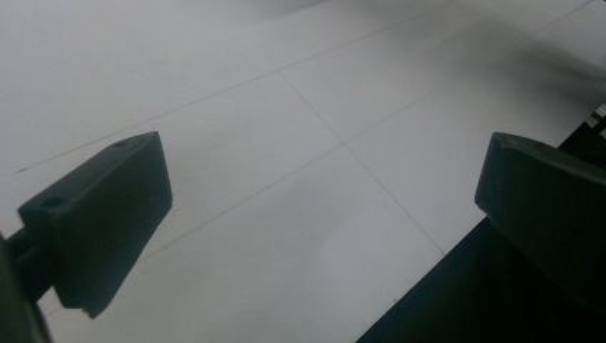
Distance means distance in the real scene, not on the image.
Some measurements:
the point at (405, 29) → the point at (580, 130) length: 20.3cm
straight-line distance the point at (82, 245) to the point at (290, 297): 14.1cm
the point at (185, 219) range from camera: 19.5cm
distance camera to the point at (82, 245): 5.9cm
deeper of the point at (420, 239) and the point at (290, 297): the point at (420, 239)
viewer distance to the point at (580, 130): 30.5cm
